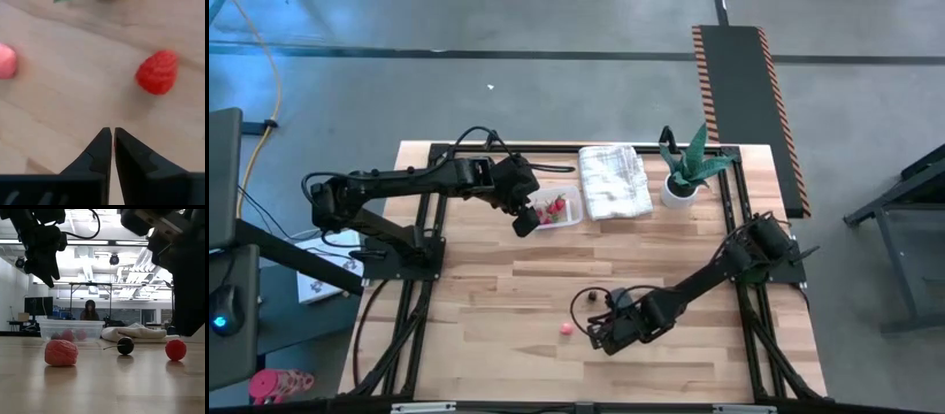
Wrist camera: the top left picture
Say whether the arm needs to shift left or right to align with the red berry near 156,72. right
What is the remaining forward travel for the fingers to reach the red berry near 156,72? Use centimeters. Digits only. 0.9
